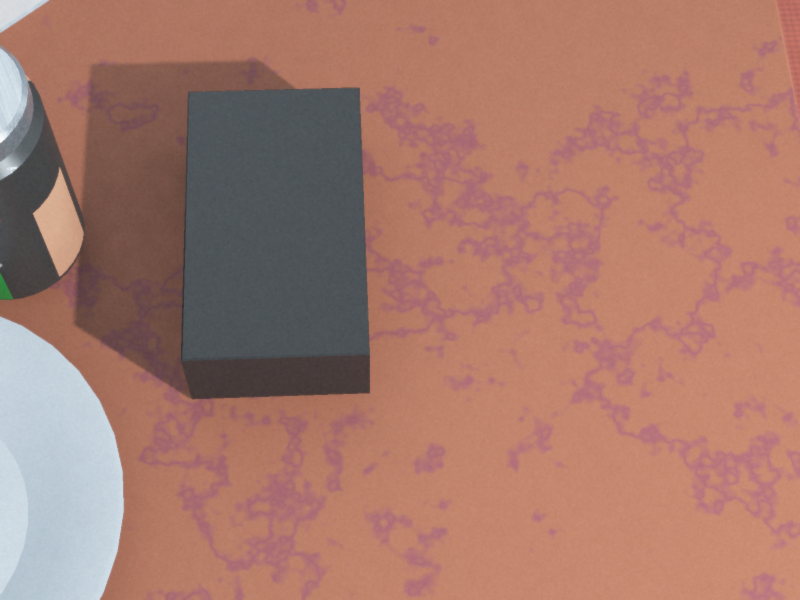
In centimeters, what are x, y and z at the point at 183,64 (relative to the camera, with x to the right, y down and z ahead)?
(-11.3, -12.2, 74.1)

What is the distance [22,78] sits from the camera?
0.587 meters

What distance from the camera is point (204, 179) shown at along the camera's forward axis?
2.159ft

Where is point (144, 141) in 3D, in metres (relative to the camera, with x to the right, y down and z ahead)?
(-0.129, -0.080, 0.719)

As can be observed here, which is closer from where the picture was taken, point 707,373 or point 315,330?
point 315,330

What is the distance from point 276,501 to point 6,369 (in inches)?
5.40

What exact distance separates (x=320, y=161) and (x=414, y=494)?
0.524 ft

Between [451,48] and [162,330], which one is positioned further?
[451,48]

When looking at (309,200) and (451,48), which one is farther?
(451,48)

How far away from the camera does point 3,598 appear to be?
609 mm

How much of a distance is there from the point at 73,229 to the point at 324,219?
0.119 m

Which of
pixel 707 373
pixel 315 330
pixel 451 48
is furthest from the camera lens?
pixel 451 48

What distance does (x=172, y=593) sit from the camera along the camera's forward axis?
0.616 metres

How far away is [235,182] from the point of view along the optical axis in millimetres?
658

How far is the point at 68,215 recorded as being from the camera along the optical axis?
65.5cm

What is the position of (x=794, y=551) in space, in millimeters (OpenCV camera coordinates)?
(174, 111, 630)

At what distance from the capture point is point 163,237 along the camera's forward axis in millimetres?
695

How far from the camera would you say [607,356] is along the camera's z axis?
67.1 cm

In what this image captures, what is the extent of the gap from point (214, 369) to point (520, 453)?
0.471 ft

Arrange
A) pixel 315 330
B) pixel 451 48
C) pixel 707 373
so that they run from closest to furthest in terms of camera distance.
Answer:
pixel 315 330 < pixel 707 373 < pixel 451 48

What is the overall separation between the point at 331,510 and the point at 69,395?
12.8cm

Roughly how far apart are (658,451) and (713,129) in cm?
18.0

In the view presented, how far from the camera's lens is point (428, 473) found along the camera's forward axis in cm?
64.3
